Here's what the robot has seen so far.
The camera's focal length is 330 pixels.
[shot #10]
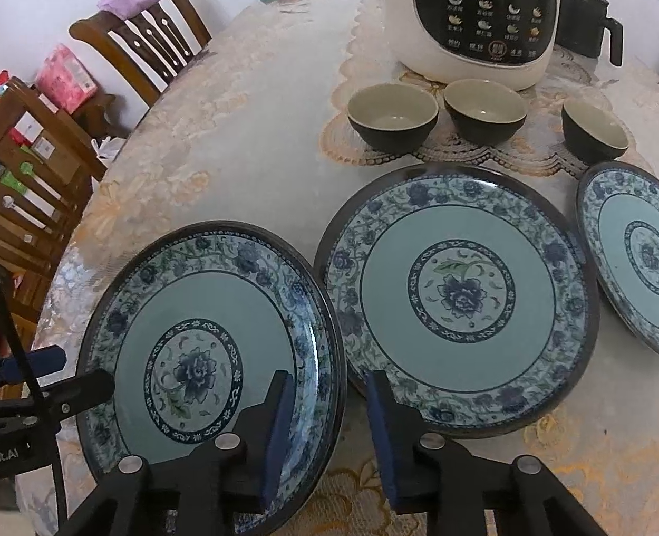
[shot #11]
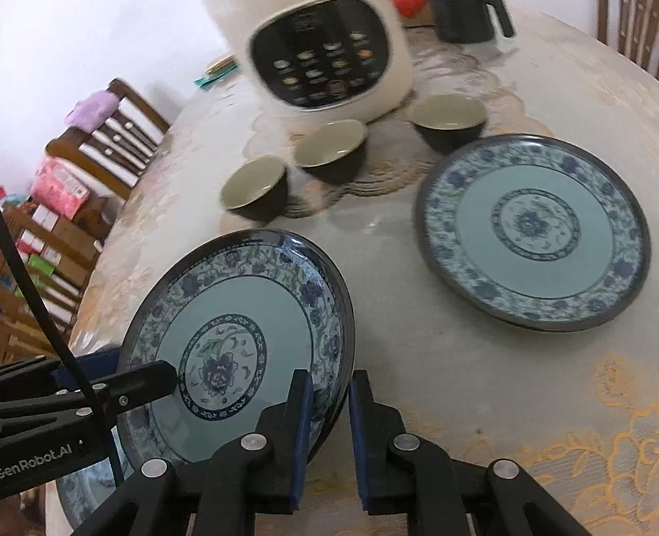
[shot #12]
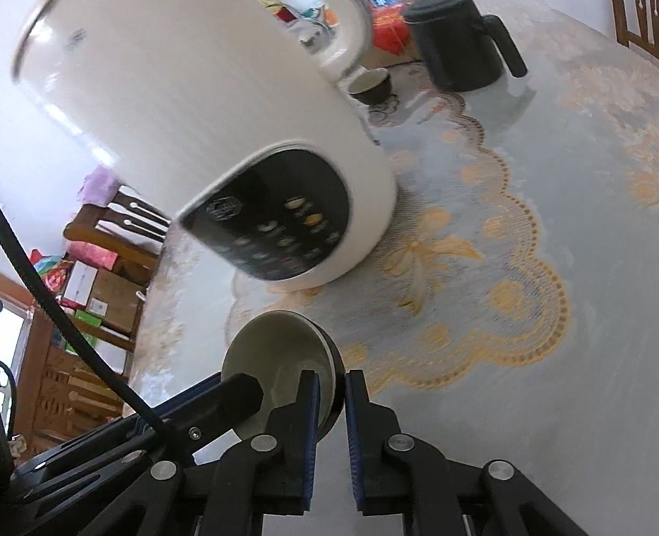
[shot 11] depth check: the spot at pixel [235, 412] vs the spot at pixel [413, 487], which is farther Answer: The spot at pixel [235, 412] is deeper.
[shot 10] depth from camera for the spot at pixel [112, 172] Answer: About 291 mm from the camera.
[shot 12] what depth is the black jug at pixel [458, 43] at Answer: 258 mm, roughly.
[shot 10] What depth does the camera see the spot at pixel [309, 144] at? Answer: 233 mm.
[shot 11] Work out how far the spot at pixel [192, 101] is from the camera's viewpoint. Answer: 671 mm, roughly.
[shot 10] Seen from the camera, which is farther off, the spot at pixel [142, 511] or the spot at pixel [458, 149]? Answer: The spot at pixel [458, 149] is further.
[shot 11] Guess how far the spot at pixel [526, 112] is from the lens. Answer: I'd estimate 229 mm.
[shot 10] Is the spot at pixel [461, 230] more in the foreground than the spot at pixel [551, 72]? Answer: Yep
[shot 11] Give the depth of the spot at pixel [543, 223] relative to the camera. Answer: Roughly 162 mm.
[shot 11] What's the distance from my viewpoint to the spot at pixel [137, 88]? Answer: Around 1043 mm.
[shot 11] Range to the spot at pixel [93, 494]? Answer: 157 mm.
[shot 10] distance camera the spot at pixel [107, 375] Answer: I'd say 142 mm.
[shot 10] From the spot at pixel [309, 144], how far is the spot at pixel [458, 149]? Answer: Best guess: 109 mm.
